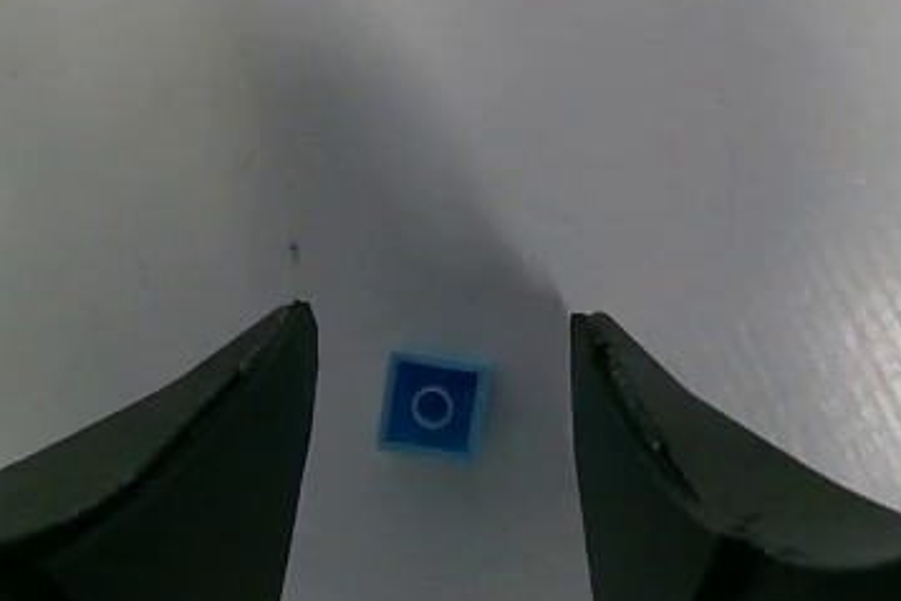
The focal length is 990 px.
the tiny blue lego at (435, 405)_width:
0.016 metres
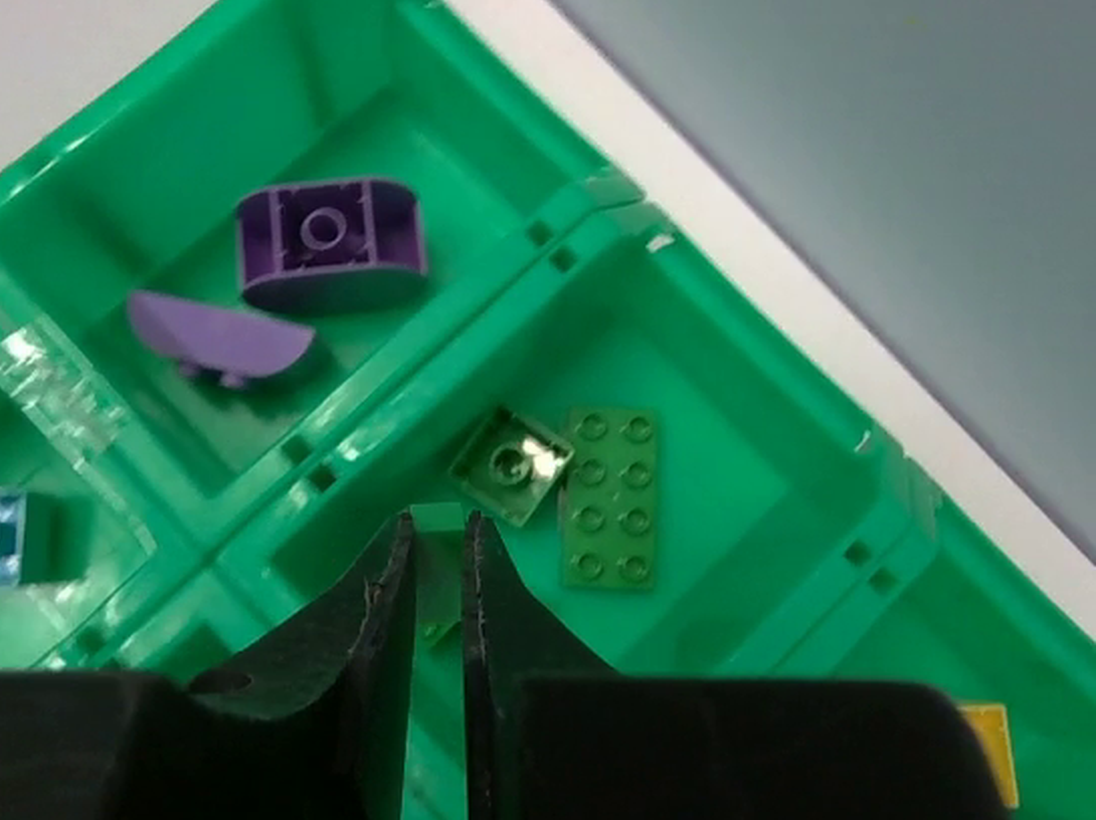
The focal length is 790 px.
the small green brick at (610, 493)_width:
0.033 metres
